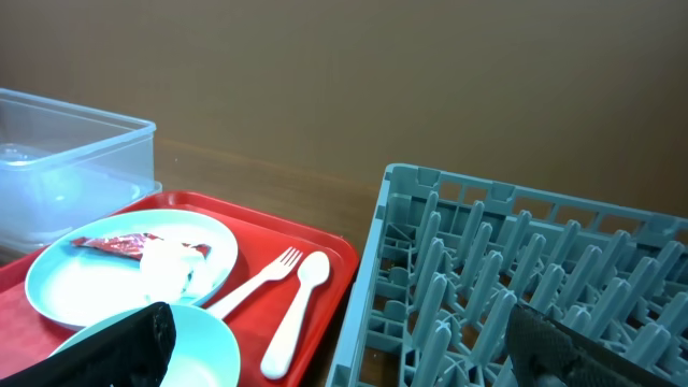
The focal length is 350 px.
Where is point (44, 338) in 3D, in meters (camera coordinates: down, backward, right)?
(0.118, -0.279, -0.239)

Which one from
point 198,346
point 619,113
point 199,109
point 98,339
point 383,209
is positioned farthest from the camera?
point 199,109

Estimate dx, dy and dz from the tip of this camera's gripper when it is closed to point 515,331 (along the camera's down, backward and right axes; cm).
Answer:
(0.2, 0.4, 4.6)

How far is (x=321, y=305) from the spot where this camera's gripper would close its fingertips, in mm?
259

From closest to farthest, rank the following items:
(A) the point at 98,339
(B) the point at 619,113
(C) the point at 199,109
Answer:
(A) the point at 98,339, (B) the point at 619,113, (C) the point at 199,109

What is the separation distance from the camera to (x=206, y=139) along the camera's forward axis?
2.278 ft

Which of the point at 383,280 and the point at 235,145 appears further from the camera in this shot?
the point at 235,145

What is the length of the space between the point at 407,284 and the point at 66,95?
828mm

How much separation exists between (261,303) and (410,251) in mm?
191

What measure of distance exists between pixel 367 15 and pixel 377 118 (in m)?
0.158

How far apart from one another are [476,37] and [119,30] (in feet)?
2.097

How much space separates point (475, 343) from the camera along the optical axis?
0.325 metres

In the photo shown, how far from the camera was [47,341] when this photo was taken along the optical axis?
0.907 feet

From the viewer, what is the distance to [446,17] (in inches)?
19.78

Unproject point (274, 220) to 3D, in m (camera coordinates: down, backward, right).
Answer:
(0.037, -0.455, -0.086)

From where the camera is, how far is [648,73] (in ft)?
1.518

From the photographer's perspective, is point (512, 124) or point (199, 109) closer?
point (512, 124)

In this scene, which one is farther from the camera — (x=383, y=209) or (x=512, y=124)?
(x=512, y=124)

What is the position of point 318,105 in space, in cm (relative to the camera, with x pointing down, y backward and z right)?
(-15.0, -60.4, -3.8)

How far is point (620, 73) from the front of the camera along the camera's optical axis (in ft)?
1.546

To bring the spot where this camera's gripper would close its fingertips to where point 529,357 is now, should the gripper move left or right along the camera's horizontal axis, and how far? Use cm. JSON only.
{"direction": "right", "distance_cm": 4.6}

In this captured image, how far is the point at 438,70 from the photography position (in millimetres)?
532

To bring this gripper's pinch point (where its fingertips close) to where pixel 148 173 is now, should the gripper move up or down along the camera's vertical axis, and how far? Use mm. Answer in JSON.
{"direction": "up", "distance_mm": 61}

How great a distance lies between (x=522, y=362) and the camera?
87 mm

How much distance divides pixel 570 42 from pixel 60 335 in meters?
0.660

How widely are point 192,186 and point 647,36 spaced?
0.667 m

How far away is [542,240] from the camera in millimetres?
371
